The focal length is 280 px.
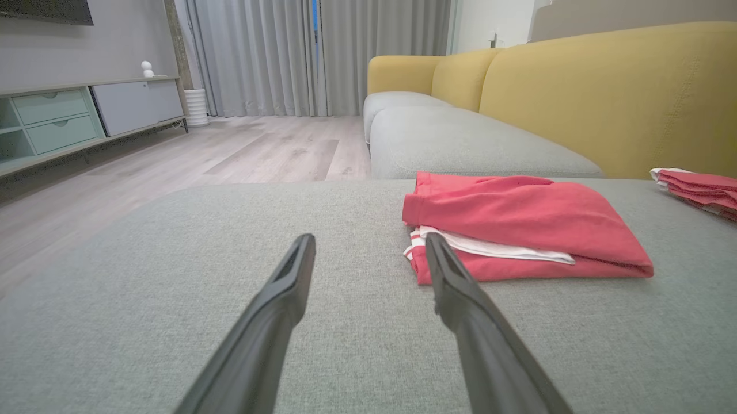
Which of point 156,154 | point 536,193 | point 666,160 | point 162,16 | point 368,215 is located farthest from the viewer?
point 162,16

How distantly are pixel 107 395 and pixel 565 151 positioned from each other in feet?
3.179

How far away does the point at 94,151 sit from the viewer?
6.769 feet

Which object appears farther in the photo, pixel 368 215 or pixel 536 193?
pixel 368 215

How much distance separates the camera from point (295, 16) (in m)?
3.111

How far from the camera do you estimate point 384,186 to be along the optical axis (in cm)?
44.4

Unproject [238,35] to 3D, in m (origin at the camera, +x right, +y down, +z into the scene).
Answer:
(-1.510, -2.125, 3.179)

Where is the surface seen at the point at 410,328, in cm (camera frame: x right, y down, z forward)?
(3.0, 7.9, 20.2)

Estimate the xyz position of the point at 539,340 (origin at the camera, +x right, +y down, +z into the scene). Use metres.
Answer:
(0.120, 0.085, 0.193)

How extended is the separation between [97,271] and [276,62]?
12.149ft

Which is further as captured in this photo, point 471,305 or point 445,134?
point 445,134

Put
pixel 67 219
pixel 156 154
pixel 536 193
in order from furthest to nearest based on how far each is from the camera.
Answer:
pixel 156 154
pixel 67 219
pixel 536 193

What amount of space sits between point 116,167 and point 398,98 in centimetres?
192.3

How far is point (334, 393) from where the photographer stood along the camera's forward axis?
166mm

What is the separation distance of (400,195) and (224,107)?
388.1cm

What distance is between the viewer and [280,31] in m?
3.174

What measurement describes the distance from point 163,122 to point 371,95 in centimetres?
176.8

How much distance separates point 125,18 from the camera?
222.1 cm

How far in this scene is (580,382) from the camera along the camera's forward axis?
169mm

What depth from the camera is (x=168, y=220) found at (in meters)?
0.354

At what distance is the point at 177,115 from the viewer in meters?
2.481

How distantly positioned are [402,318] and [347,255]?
87 mm

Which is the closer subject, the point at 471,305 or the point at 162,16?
the point at 471,305
